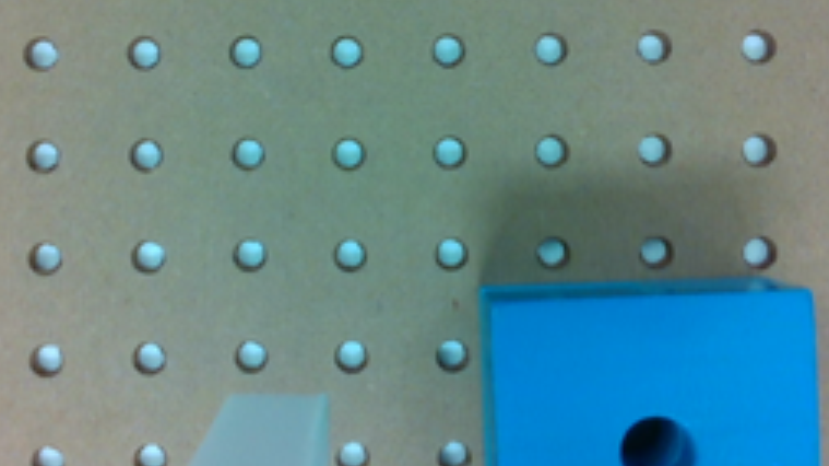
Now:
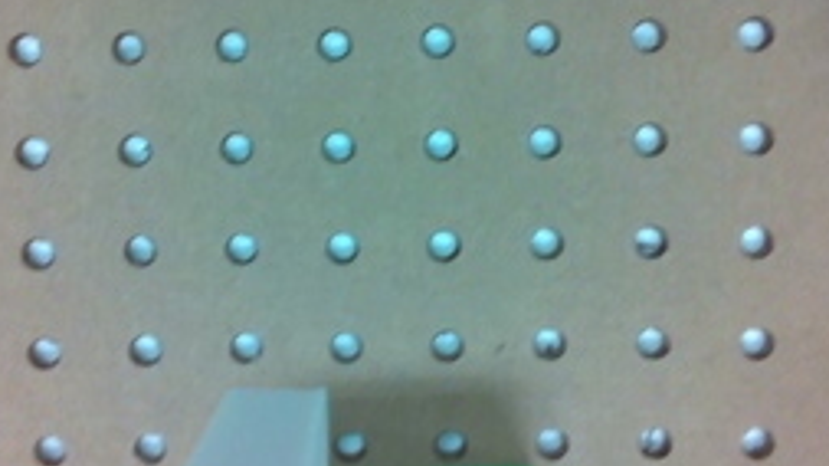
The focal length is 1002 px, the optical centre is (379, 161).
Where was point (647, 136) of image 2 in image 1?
out of view
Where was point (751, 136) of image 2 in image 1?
out of view
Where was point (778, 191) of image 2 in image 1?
out of view
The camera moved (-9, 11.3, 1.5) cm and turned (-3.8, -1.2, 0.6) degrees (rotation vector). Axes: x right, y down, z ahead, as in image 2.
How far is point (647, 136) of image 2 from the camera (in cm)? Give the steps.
Same point in image 1: out of view, so can't triangulate
Depth by eye ≈ 24.6 cm
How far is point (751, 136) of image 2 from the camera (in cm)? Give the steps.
Same point in image 1: out of view, so can't triangulate
Depth by eye ≈ 24.5 cm
